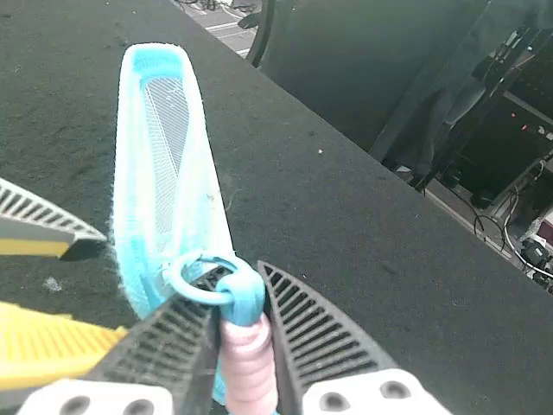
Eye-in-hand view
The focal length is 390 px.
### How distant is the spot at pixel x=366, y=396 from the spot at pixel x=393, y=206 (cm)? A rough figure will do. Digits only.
39

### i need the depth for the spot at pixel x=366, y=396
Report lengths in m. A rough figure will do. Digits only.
0.07

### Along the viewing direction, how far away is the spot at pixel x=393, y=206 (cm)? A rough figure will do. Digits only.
44

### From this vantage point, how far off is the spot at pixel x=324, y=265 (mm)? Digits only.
374

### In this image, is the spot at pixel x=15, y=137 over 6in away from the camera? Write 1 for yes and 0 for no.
1

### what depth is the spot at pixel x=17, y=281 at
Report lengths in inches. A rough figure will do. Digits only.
12

